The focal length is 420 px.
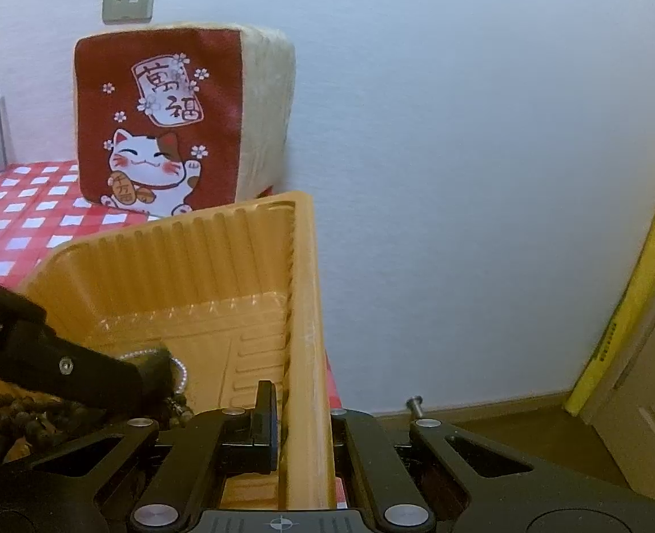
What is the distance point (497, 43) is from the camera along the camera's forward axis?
68.5 cm

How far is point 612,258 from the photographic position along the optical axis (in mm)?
1024

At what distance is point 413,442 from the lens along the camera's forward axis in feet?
0.282

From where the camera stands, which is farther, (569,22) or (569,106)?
(569,106)

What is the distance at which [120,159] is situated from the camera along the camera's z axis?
44.3 cm

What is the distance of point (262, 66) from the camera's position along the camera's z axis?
406 mm

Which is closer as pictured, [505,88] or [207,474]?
[207,474]

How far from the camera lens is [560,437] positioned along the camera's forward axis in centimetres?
118.9

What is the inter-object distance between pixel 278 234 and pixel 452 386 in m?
1.017

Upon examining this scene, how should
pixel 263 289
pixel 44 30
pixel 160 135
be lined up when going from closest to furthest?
pixel 263 289, pixel 160 135, pixel 44 30

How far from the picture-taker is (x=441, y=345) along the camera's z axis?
3.411ft

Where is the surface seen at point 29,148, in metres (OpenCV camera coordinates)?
(-0.515, -0.218, 0.596)

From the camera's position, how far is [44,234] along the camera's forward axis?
0.399m

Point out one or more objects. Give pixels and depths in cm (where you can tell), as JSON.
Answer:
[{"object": "yellow strip", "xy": [652, 259]}, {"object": "red lucky-cat cushion", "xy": [167, 134], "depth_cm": 42.1}]

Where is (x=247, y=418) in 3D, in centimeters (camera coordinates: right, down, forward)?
(-1.9, 3.7, 9.9)

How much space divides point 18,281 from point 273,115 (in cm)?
32.6

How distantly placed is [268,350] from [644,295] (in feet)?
4.173

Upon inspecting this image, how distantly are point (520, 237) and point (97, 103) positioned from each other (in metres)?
0.877
